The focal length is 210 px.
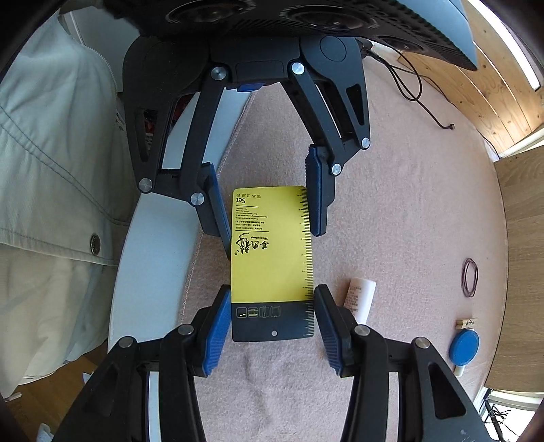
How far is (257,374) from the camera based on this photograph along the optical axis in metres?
0.145

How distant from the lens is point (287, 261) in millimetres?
124

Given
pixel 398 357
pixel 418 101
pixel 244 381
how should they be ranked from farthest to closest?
1. pixel 418 101
2. pixel 244 381
3. pixel 398 357

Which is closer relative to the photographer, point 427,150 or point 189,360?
point 189,360

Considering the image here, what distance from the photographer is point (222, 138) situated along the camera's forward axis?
0.179 m

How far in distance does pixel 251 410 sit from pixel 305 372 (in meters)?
0.061

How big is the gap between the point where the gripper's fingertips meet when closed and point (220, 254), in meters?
0.055

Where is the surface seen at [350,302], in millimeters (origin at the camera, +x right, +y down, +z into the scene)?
(66, 56, 162)

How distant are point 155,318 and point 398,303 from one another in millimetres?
224

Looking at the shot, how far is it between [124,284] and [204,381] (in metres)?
0.105

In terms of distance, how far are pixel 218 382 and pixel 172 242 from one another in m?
0.122

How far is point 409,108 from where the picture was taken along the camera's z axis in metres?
0.245

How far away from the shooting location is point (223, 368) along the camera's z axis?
0.142 metres

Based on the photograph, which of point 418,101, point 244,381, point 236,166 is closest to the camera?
point 244,381

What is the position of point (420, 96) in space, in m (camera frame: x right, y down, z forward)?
(0.298, -0.280, 0.268)

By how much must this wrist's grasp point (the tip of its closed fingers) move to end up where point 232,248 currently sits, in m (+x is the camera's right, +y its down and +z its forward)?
(-0.024, -0.029, -0.008)

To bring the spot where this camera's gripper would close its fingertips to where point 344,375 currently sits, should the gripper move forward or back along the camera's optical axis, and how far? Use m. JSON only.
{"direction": "back", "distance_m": 0.064}

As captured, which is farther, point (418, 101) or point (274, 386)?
point (418, 101)

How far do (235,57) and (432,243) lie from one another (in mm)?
261

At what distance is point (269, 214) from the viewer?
0.424 feet

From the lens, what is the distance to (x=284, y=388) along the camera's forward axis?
0.146m

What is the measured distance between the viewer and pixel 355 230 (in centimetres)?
18.2

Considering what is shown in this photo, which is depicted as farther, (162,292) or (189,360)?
(162,292)

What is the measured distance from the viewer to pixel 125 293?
14.0 centimetres

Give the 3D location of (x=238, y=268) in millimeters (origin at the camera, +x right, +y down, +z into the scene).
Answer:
(-19, 19, 119)

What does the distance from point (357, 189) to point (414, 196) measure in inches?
3.44

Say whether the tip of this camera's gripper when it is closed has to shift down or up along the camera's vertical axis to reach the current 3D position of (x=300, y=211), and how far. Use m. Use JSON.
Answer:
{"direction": "up", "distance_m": 0.052}
